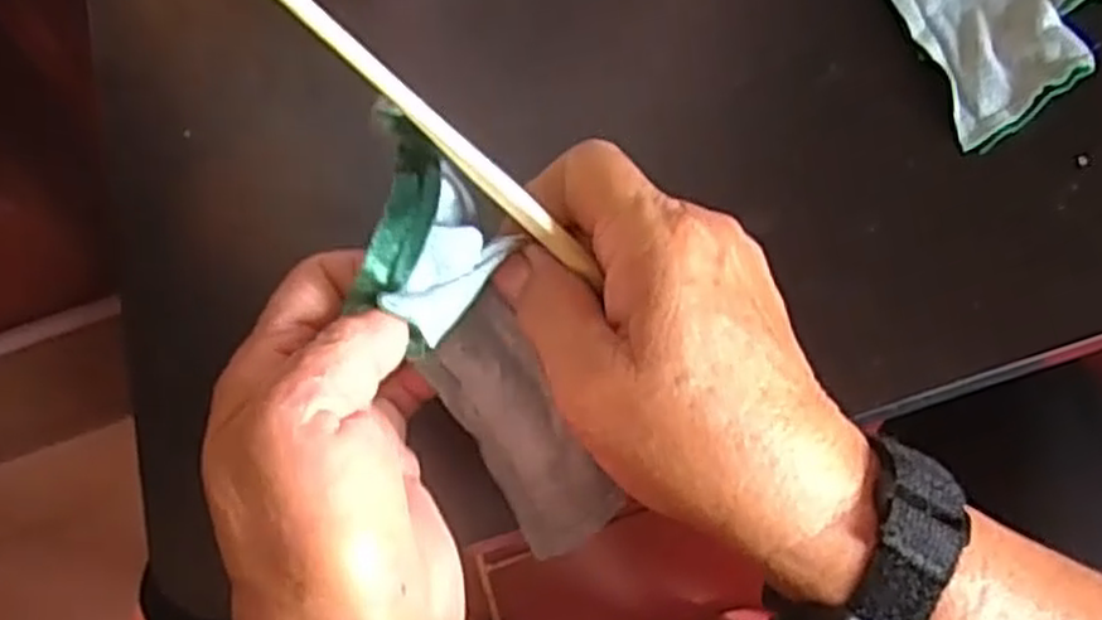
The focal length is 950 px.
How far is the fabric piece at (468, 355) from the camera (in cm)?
28.8
